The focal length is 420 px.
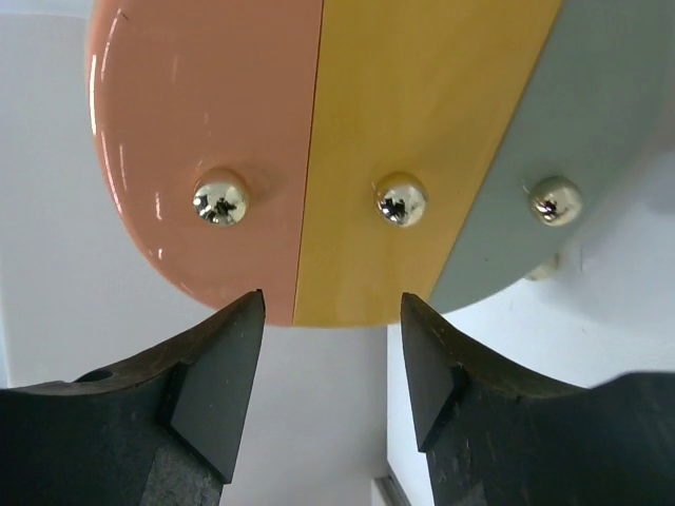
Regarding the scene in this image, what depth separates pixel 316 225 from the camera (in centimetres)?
18.8

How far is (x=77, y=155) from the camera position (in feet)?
1.868

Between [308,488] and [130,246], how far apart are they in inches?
19.52

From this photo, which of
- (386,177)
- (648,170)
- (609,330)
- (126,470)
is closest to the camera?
(126,470)

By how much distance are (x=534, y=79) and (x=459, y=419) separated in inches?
5.33

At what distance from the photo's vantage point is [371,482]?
28.78 inches

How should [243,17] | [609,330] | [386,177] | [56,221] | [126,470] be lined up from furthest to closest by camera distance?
[56,221]
[609,330]
[386,177]
[243,17]
[126,470]

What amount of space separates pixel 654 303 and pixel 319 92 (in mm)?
195

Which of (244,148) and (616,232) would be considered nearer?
(244,148)

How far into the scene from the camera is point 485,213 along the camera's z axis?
0.659ft

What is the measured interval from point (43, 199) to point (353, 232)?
0.563 metres

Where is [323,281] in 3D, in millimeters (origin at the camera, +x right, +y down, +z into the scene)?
(-12, 17, 216)

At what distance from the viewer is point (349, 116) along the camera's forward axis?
152mm

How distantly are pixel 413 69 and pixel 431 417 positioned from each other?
114mm

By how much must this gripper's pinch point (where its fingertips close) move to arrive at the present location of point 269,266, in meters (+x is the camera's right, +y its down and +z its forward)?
(-0.032, -0.011, 0.053)

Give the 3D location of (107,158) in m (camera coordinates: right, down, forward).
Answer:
(-0.087, -0.033, 0.148)

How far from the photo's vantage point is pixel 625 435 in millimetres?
35

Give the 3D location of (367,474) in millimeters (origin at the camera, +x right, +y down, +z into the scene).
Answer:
(37, 398, 728)

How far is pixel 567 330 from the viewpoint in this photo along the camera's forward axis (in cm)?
26.6

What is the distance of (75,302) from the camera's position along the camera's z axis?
58.6 centimetres

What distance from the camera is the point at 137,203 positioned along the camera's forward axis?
163mm

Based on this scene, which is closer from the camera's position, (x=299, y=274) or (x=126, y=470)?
(x=126, y=470)

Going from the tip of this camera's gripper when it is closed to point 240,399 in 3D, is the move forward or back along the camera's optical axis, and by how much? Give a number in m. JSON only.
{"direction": "back", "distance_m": 0.027}

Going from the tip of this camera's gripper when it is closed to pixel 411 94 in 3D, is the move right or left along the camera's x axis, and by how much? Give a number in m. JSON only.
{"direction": "right", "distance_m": 0.030}

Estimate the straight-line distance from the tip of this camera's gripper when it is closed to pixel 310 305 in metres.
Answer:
0.080

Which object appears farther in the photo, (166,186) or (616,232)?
(616,232)

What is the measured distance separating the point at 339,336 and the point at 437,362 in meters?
0.612
